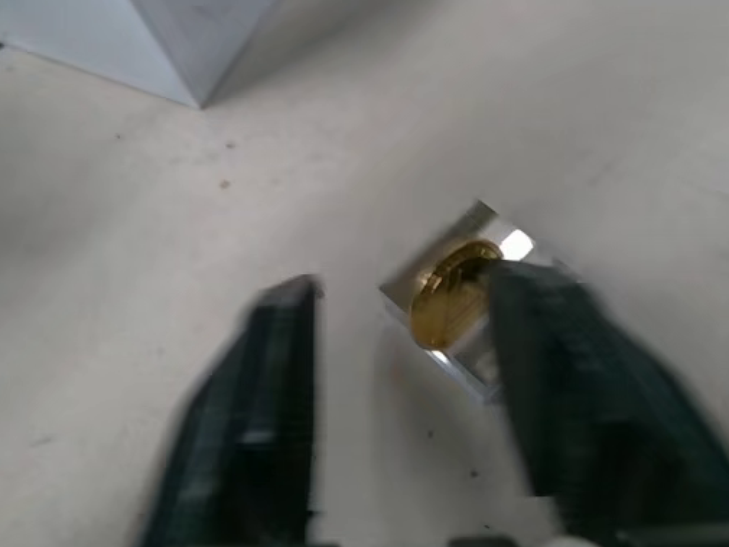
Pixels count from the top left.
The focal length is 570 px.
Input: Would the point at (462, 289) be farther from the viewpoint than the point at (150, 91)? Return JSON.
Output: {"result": false}
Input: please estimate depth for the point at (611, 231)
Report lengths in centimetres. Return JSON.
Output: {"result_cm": 12.4}
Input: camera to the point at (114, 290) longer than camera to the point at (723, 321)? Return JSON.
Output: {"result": true}
